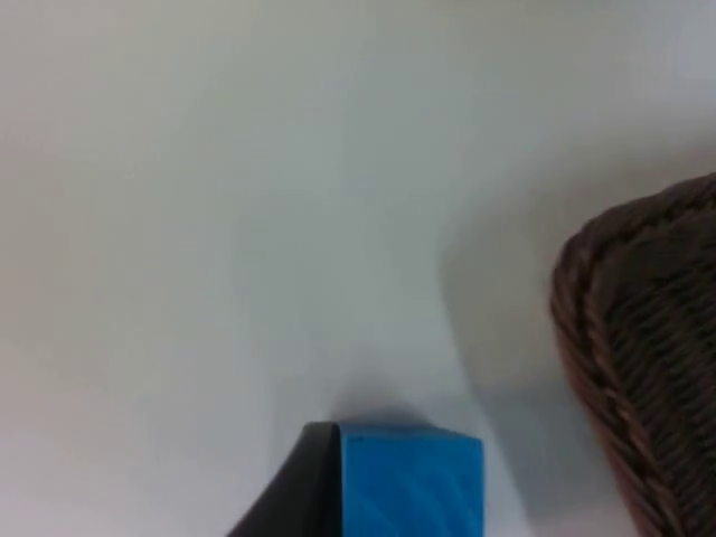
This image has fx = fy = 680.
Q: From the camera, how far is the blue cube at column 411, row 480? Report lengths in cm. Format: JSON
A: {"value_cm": 23.1}
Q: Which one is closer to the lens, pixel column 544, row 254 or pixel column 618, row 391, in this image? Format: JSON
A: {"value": "pixel column 618, row 391"}
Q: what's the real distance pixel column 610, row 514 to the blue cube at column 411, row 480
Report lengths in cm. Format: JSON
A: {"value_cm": 11.3}
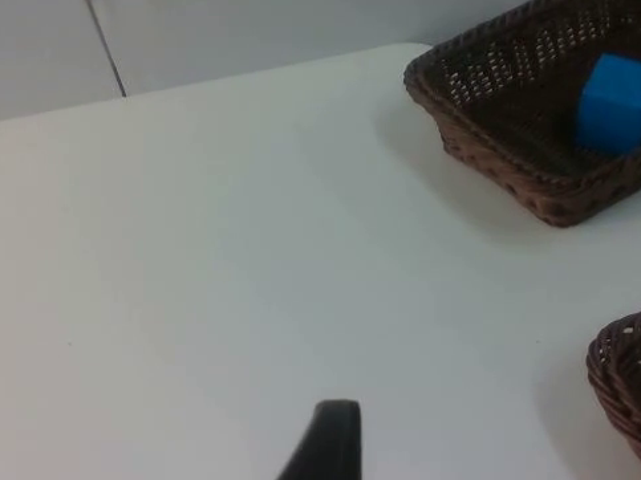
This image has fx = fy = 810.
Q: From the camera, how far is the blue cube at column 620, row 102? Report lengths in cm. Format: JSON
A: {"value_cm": 57.2}
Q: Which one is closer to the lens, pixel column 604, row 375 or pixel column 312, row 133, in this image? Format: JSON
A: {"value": "pixel column 604, row 375"}
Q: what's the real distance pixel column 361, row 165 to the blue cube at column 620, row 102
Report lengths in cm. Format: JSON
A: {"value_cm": 20.5}
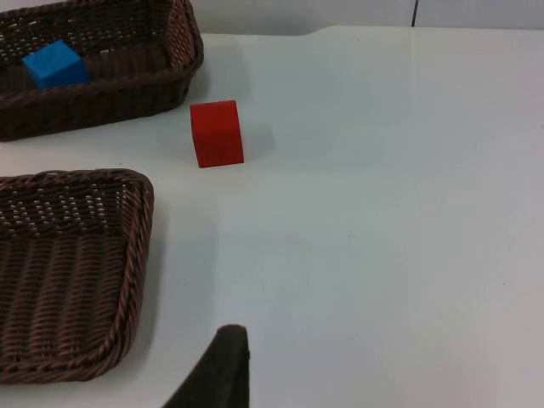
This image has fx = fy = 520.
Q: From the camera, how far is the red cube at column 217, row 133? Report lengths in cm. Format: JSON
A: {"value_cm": 52.5}
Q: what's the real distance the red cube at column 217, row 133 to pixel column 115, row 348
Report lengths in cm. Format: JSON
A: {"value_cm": 24.6}
